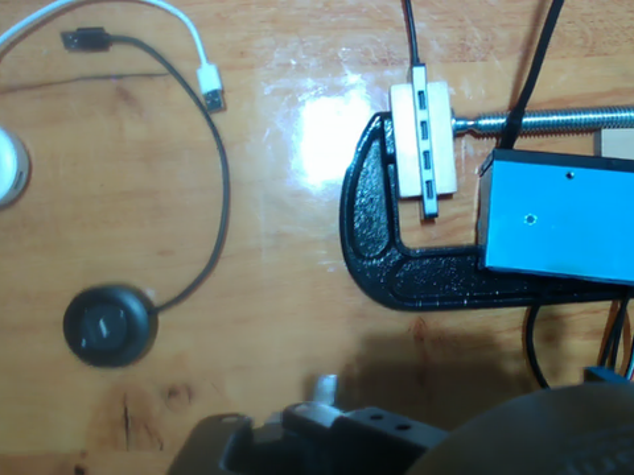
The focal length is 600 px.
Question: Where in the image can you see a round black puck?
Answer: (110, 325)

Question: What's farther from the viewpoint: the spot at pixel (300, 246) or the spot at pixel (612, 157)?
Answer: spot at pixel (300, 246)

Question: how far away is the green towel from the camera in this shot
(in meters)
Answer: Not in the image

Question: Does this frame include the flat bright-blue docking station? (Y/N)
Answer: Y

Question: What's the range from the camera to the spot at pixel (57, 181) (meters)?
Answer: 0.438

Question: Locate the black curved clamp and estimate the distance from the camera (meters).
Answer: (377, 251), 0.413m

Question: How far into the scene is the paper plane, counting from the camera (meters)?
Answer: Not found

